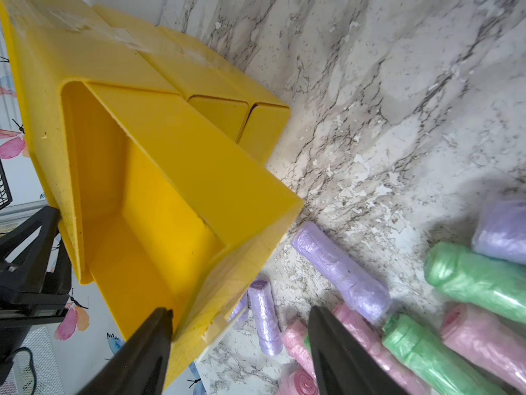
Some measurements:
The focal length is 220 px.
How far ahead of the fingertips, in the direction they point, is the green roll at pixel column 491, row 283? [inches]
roughly 2.1 inches
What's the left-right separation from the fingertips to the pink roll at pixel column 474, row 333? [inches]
right by 7.1 inches
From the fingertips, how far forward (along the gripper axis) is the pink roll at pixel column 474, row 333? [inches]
roughly 1.8 inches
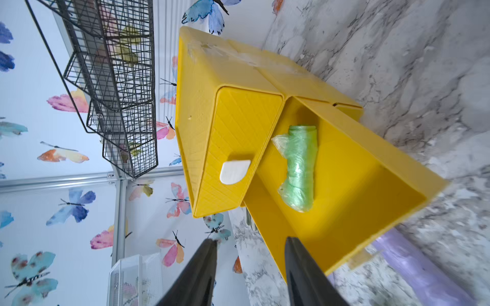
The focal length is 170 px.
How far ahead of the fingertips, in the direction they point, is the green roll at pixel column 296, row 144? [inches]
roughly 5.2 inches
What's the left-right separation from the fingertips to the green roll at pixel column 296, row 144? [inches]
right by 2.4 inches
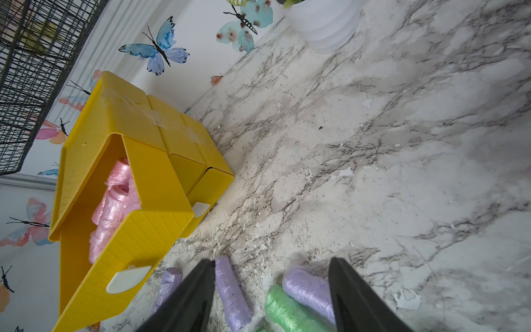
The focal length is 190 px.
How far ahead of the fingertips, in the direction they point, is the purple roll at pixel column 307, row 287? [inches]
roughly 3.5 inches
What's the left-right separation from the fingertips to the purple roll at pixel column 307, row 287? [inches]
right by 2.0 inches
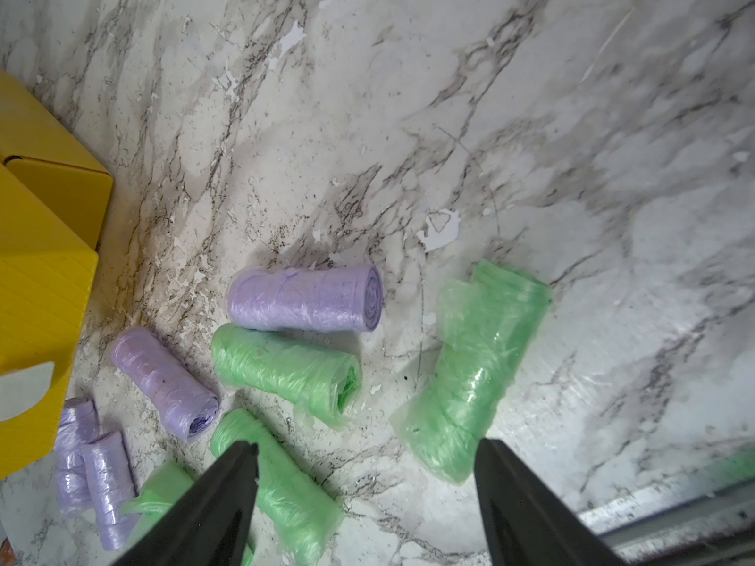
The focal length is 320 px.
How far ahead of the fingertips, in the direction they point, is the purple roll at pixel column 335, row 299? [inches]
roughly 3.6 inches
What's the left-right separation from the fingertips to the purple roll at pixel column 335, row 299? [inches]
left by 0.5 inches
